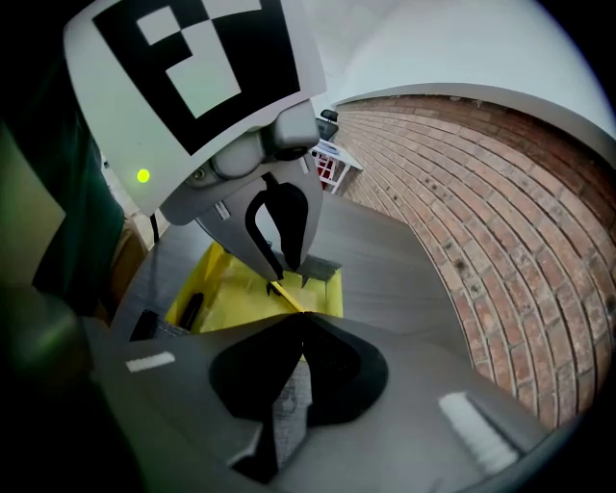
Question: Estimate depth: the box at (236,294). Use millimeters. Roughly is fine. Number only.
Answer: 190

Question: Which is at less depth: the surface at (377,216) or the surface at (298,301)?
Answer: surface at (298,301)

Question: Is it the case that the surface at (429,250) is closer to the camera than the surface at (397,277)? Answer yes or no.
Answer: No

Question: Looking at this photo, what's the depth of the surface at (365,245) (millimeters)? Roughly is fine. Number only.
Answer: 382

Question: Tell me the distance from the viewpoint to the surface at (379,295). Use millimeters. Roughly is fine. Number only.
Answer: 286

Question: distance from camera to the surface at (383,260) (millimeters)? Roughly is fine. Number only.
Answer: 369

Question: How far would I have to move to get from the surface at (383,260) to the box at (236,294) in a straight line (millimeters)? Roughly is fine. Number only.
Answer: 357

